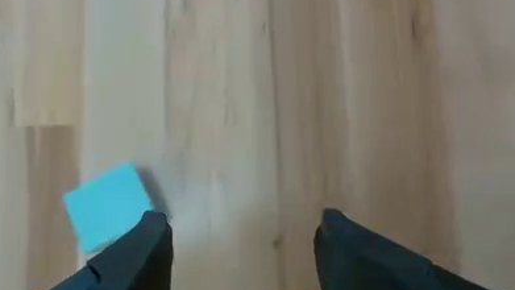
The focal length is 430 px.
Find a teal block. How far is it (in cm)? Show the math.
Position in the image: (107, 207)
Endpoints: (72, 225), (144, 189)
Span in the image = √((144 − 72)² + (225 − 189)²) = 80 px
Real span ≈ 3.7 cm
Distance from the camera = focal length × real span / span in the image = 430 × 3.7 / 80 = 19.9 cm
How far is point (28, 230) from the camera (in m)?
0.215
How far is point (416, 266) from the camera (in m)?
0.073
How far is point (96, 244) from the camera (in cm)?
19.2
